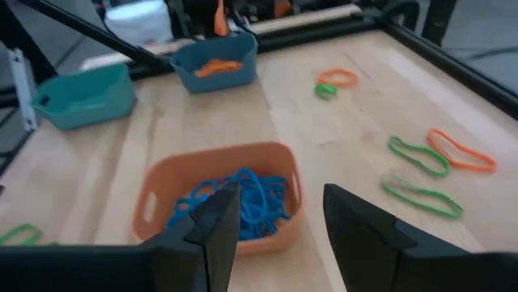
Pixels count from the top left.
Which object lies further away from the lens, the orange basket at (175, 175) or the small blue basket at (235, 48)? the small blue basket
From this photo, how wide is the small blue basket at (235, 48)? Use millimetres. 140 millimetres
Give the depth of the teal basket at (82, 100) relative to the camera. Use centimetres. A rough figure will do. 51 centimetres
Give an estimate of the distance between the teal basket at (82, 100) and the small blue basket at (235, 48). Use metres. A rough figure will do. 0.32 metres
